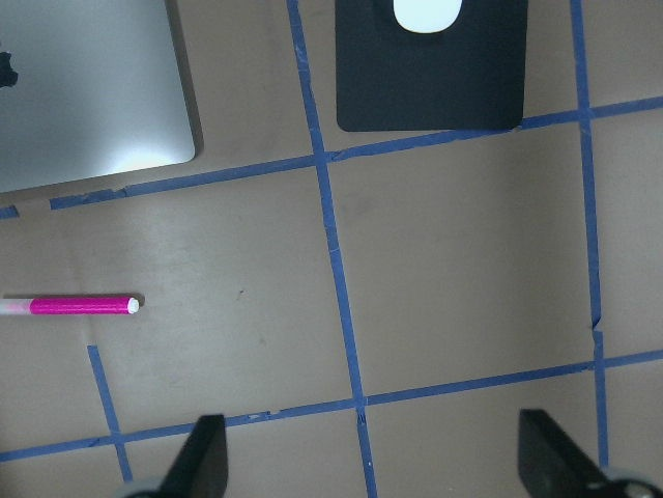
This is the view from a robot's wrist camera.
Is the mouse @ <420, 16> still farther away than 11 cm along the line the tool tip is pointing? Yes or no?
Answer:
Yes.
How far left or right should I steer the arm to line up with the mouse @ <420, 16>? Answer in cm.
Answer:
6 cm right, roughly.
